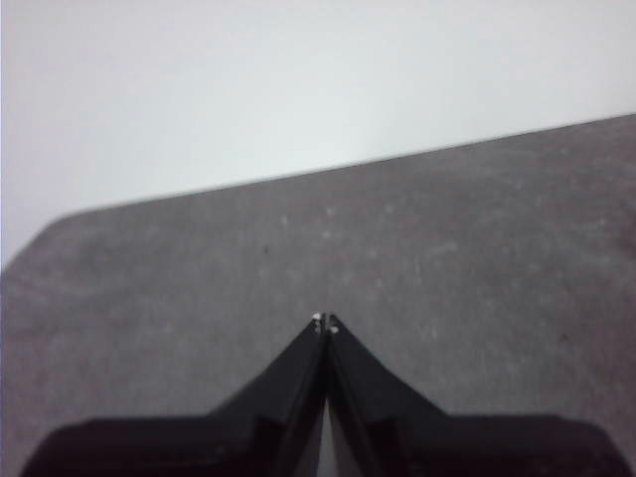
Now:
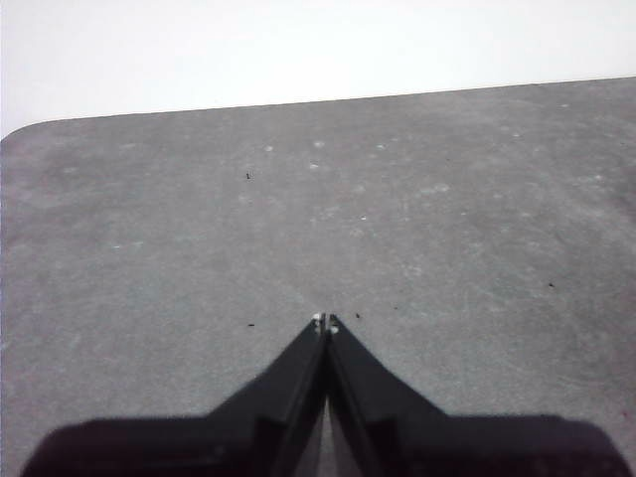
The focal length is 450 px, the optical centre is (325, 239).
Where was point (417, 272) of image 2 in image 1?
[433, 335]
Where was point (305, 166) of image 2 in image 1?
[319, 235]
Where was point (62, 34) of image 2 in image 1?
[90, 134]
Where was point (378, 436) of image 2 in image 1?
on the gripper
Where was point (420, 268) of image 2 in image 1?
[436, 331]
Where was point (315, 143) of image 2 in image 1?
[327, 211]
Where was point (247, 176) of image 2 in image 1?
[266, 250]
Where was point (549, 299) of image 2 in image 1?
[563, 353]
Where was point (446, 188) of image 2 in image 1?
[455, 246]
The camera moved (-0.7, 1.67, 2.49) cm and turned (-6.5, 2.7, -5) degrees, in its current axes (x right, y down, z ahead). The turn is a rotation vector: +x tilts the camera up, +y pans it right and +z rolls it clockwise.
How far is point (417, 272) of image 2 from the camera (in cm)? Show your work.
Same point in image 1: (433, 335)
Lens distortion: small
Without the rotation = (433, 335) rotated by (6.5, -2.7, 5) degrees = (403, 290)
Shift in y = 290 − 272 = 18 px
Pixels from centre = 290 − 239 = 51 px
Depth = (focal length × move down − pixels from centre × move ahead) / shift = (450 × 1.67 − 51 × 2.49) / 18 = (751.5 − 126.99) / 18 = 624.51 / 18 = 34.7 cm
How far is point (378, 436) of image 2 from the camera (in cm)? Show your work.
Same point in image 1: it moves with the camera, so can't triangulate
Depth ≈ 6.6 cm
